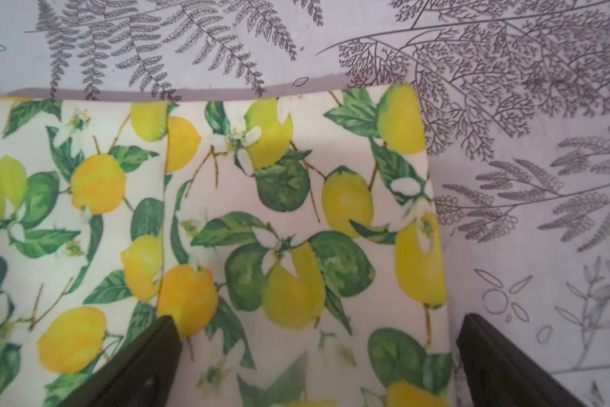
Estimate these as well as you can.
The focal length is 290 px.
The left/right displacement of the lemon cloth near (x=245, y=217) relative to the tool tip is 27 millimeters to the left.
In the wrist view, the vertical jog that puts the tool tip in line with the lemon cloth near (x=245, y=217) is 27 millimeters up.
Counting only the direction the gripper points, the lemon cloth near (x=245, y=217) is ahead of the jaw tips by 22 millimeters.
